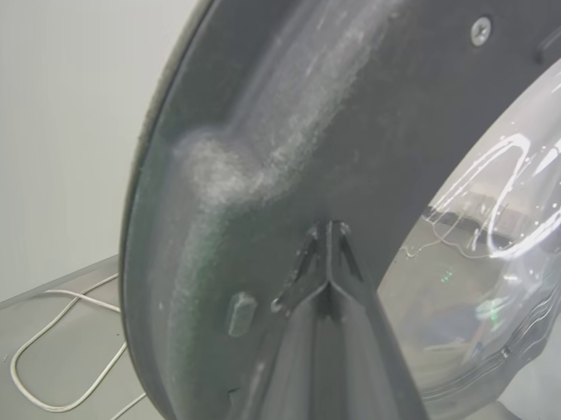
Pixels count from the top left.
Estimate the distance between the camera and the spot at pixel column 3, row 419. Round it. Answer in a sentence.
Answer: The camera is 62 centimetres from the spot at pixel column 3, row 419.
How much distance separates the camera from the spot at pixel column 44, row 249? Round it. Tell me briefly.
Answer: Depth: 78 centimetres.
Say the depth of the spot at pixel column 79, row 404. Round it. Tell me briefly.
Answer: Roughly 64 centimetres from the viewpoint.
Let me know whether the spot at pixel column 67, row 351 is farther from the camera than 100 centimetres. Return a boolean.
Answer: false
